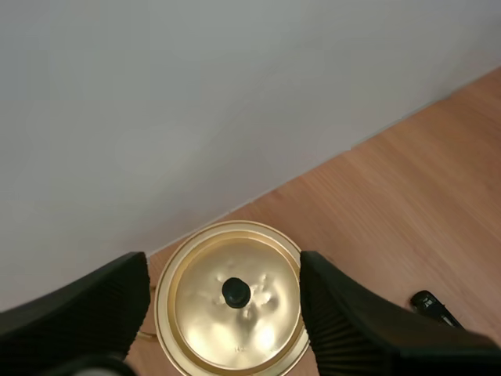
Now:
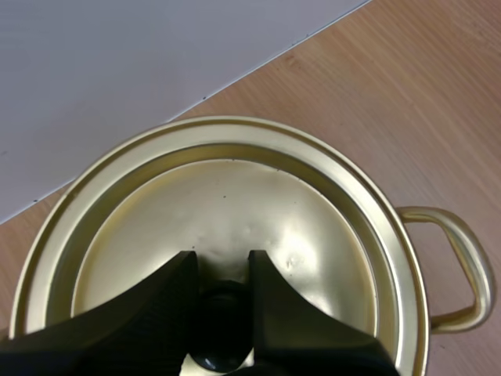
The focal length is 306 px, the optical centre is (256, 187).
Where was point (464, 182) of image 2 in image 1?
[365, 259]
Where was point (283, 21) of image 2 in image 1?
[272, 176]
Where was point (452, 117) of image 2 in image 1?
[359, 225]
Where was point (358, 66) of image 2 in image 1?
[310, 198]
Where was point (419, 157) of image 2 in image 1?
[341, 245]
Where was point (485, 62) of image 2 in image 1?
[378, 197]
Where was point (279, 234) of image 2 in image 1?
[257, 268]
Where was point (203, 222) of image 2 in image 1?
[227, 262]
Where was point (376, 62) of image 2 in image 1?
[320, 196]
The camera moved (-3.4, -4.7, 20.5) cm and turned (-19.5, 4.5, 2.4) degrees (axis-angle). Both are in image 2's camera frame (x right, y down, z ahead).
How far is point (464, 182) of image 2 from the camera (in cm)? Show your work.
Same point in image 1: (365, 259)
Lens distortion: small
With the camera's turn undone = (365, 259) rotated by (19.5, -4.5, -2.4) degrees = (337, 149)
Shift in x = 337 - 464 = -127 px
Pixels from centre = 337 - 256 = 81 px
Depth = (focal length * move right - pixels from centre * move ahead) / shift = (306 * (-3.4) - 81 * 20.5) / (-127) = (-1040.4 - 1660.5) / (-127) = -2700.9 / (-127) = 21.3 cm
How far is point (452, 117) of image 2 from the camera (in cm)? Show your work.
Same point in image 1: (359, 225)
Lens distortion: small
With the camera's turn undone = (359, 225) rotated by (19.5, -4.5, -2.4) degrees = (334, 116)
Shift in x = 334 - 452 = -118 px
Pixels from centre = 334 - 256 = 78 px
Depth = (focal length * move right - pixels from centre * move ahead) / shift = (306 * (-3.4) - 78 * 20.5) / (-118) = (-1040.4 - 1599) / (-118) = -2639.4 / (-118) = 22.4 cm
